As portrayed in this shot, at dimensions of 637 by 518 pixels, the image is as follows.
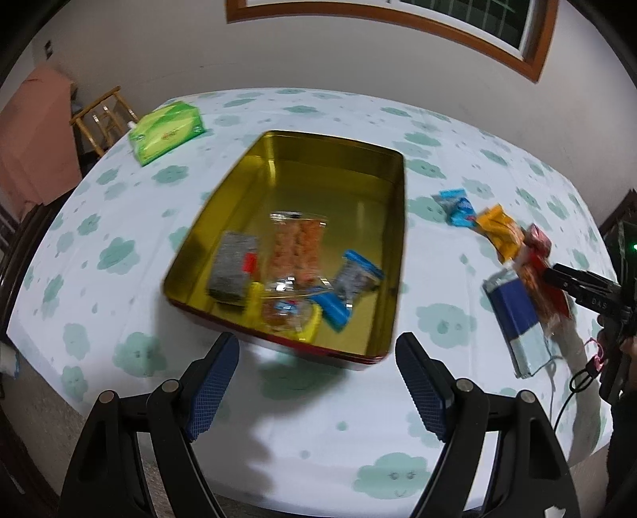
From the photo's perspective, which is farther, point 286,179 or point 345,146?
point 286,179

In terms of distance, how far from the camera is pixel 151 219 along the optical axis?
259 millimetres

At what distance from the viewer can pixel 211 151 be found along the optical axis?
33.0cm

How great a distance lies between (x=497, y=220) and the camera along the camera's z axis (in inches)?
9.63

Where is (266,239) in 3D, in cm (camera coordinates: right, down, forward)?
(-5.2, -3.2, 24.7)

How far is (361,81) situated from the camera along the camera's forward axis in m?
0.895

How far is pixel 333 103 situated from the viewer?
42.9 centimetres

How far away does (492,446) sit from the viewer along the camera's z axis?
5.53 inches

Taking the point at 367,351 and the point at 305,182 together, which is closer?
the point at 367,351

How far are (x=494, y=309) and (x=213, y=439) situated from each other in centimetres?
29.6

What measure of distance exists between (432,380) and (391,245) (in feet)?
0.577

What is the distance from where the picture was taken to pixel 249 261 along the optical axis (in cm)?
19.9

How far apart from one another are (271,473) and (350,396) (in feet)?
0.299

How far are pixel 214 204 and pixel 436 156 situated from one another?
349mm

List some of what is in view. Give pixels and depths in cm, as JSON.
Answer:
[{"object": "cloud-print tablecloth", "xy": [119, 255], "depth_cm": 23.2}]

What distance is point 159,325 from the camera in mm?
195

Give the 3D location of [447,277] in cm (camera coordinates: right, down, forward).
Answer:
(13.6, 0.6, 23.0)

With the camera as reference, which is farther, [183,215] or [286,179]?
[286,179]
